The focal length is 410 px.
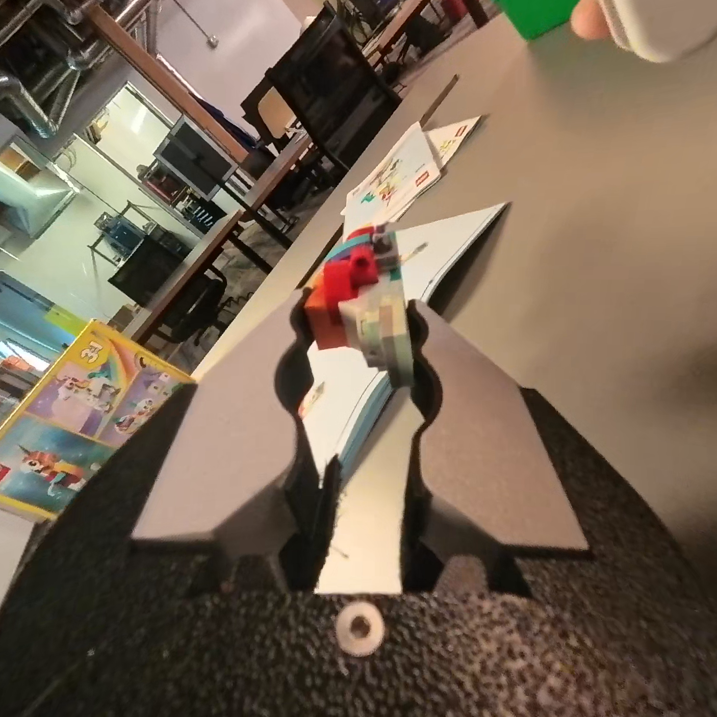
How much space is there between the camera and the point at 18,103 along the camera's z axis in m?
3.851

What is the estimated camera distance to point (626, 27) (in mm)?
112

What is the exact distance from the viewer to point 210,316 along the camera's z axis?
2.862 meters

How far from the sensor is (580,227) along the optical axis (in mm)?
210

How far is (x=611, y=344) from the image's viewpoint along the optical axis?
0.161 meters

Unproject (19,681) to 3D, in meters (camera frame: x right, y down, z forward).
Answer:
(-0.040, 0.038, 0.050)

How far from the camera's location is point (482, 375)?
9.8 cm

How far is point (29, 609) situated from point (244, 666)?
0.105 ft

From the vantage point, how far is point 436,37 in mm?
4724

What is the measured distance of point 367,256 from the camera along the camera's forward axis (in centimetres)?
12.1

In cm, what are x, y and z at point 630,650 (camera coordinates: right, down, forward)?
(3.4, 3.6, 5.3)

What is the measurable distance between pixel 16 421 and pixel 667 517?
510mm

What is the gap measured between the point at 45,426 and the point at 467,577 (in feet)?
1.595

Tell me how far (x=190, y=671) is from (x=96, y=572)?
0.023 meters

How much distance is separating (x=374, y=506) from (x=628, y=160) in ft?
0.726

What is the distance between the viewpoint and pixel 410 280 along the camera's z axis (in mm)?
270

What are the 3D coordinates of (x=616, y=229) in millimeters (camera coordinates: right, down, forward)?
(122, -62, 192)
